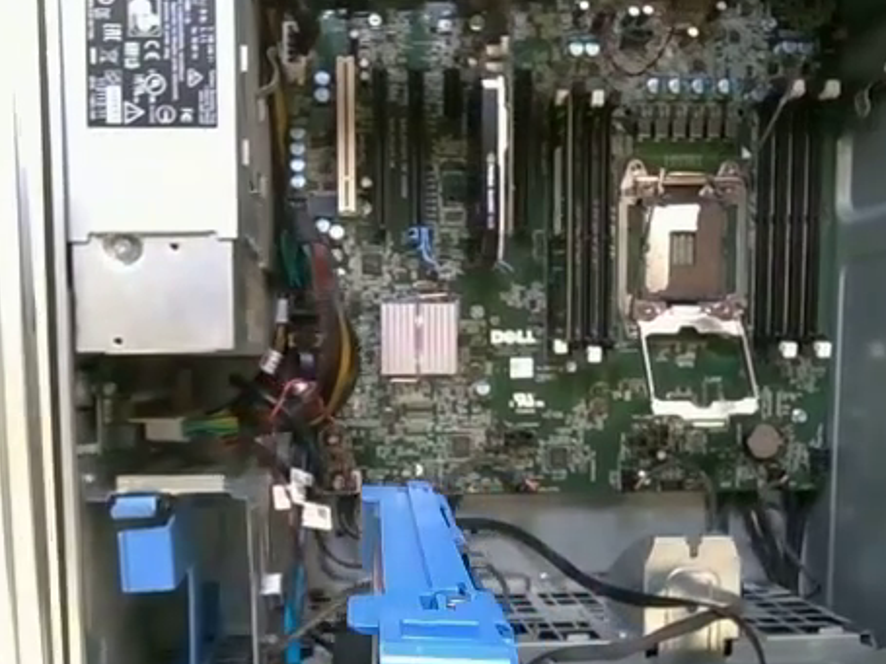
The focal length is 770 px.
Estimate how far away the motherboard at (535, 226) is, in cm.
46.2
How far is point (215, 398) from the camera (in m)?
0.437
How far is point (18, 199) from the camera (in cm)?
30.0
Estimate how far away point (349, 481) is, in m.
0.463
